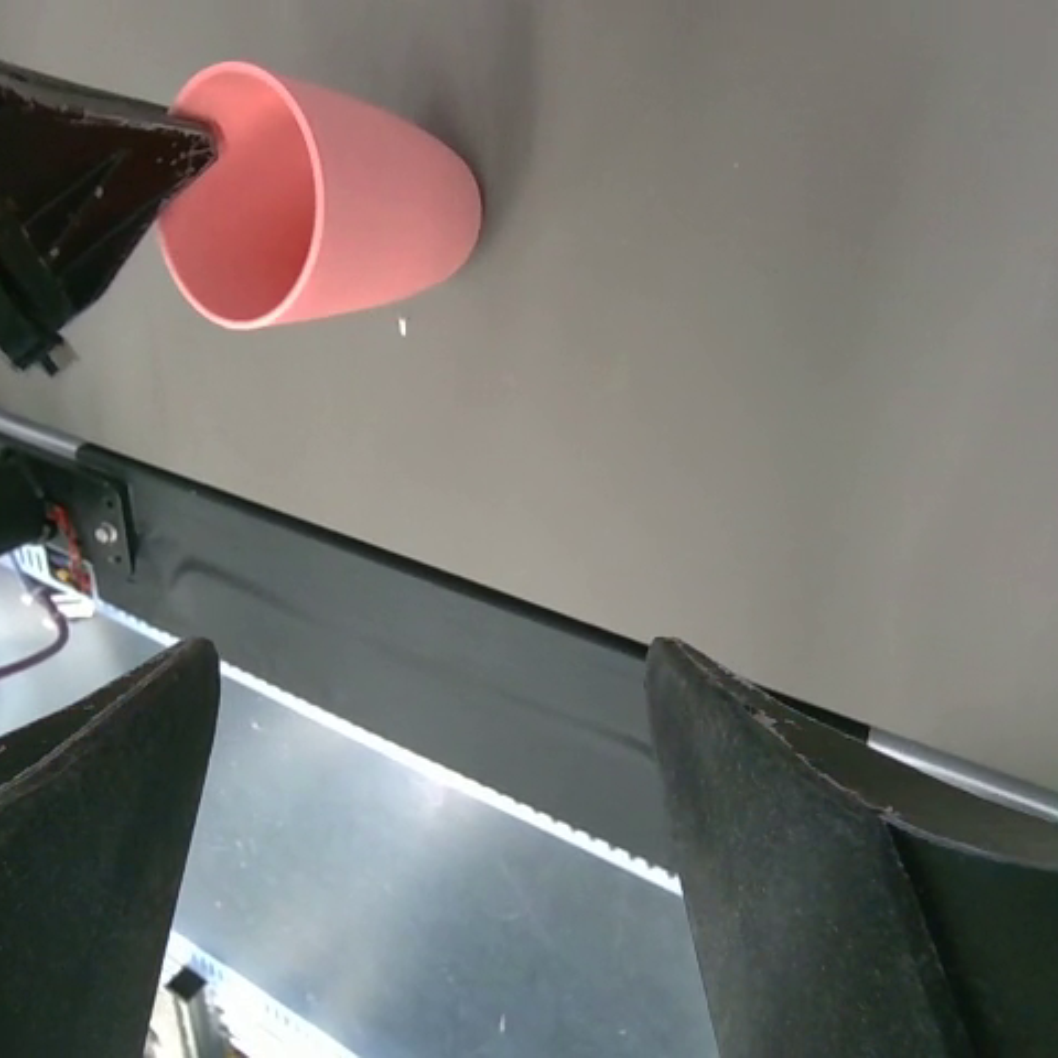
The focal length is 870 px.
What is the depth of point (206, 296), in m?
0.294
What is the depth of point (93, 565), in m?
0.587
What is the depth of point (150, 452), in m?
0.516
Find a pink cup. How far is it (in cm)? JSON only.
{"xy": [327, 210], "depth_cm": 25.4}
